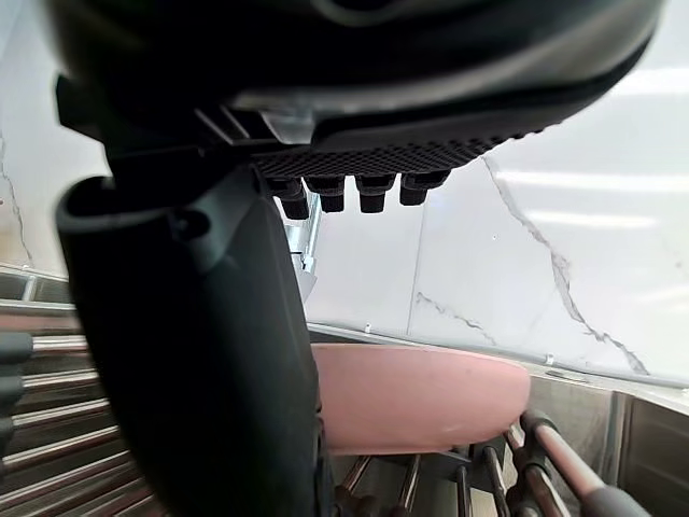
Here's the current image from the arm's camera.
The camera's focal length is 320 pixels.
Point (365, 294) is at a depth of 440mm.
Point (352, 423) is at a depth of 126mm.
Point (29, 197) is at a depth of 663mm.
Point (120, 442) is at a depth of 158mm.
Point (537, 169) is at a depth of 411mm.
